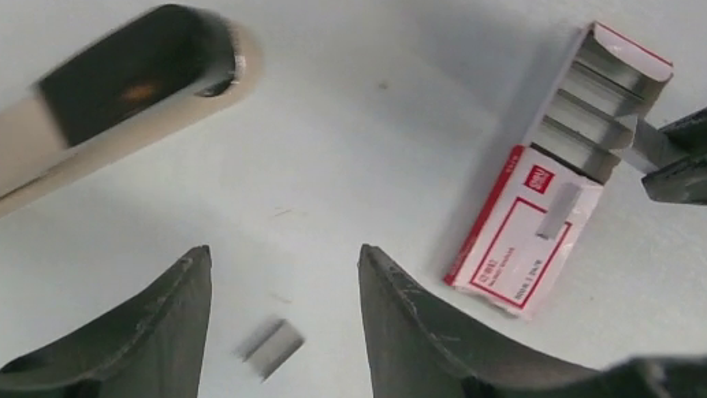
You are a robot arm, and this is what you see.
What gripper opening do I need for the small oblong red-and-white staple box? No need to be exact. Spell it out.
four centimetres

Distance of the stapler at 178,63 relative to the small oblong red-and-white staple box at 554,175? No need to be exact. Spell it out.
sixteen centimetres

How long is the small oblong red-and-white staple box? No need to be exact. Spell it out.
twelve centimetres

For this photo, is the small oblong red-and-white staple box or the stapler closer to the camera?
the stapler

